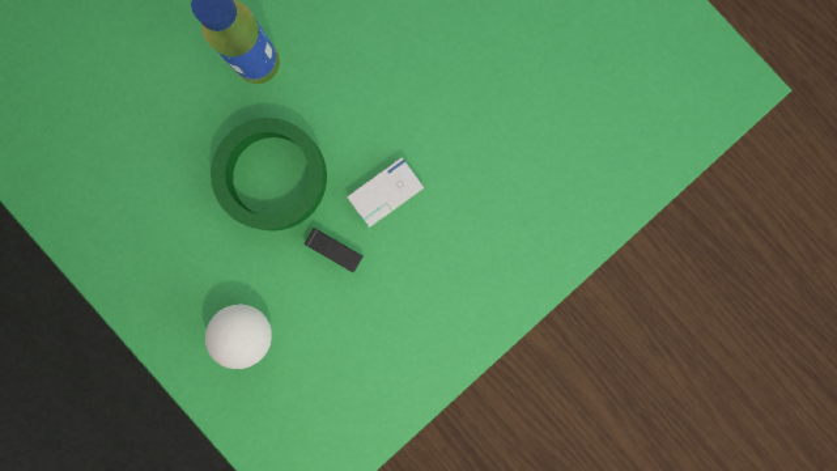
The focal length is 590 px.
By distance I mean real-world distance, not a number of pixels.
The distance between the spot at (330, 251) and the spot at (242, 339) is 11 cm.
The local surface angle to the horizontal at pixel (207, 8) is 0 degrees.
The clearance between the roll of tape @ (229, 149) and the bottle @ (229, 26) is 4 cm.
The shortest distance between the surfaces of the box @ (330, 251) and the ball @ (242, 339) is 7 cm.
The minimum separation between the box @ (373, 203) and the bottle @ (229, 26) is 14 cm.
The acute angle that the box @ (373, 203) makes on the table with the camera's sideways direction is 36 degrees.
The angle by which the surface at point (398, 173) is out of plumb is 90 degrees.
